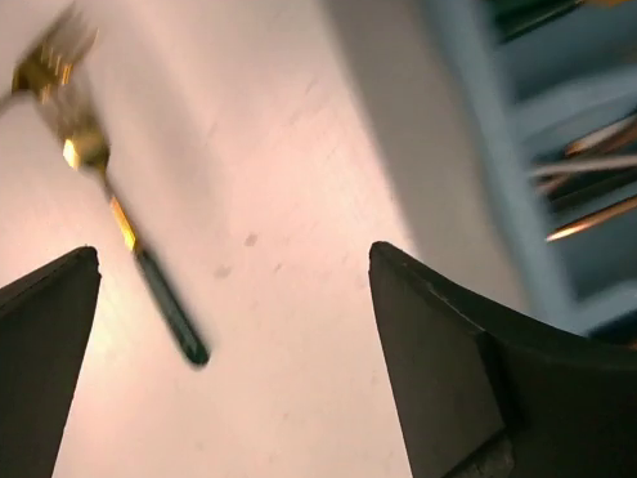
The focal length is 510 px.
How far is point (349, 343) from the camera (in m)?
0.32
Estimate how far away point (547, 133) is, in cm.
28.4
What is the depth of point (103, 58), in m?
0.27
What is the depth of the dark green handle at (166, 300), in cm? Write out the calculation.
Actual span ≈ 8.3 cm
Edges: (138, 251), (204, 365)
Apparent span = sqrt((204 - 138)^2 + (365 - 251)^2) = 132 px
Depth = focal length * actual span / apparent span = 510 * 8.3 / 132 = 32.1 cm
